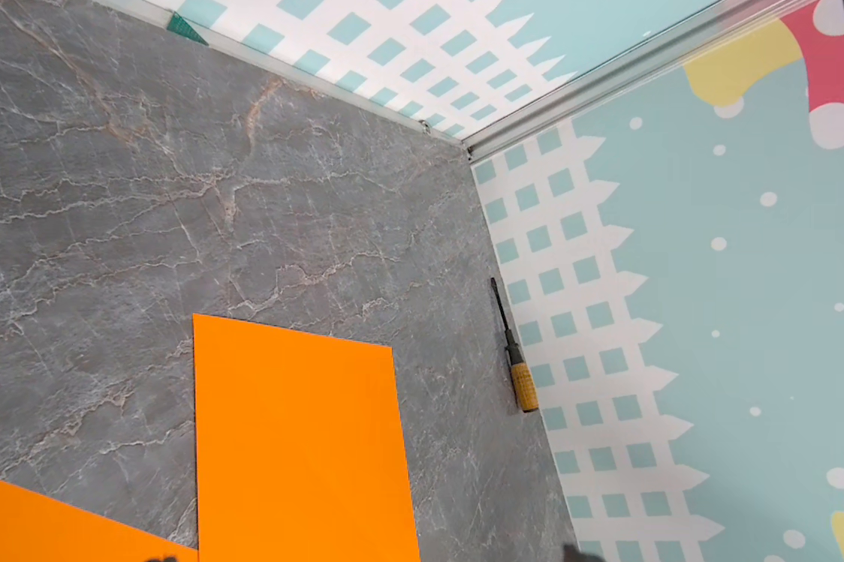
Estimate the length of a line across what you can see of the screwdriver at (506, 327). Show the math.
Physical span ≈ 16.2 cm
Edges: (492, 277), (531, 411)
Span in the image = √((531 - 492)² + (411 - 277)²) = 140 px
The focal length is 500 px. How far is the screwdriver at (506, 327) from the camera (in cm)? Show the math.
Distance from the camera = focal length × physical span / span in the image = 500 × 16.2 / 140 = 57.9 cm
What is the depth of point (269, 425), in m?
0.305
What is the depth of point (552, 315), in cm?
72.6
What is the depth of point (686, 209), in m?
0.624
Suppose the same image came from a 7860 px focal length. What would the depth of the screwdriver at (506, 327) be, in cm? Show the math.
Distance from the camera = focal length × physical span / span in the image = 7860 × 16.2 / 140 = 909.5 cm
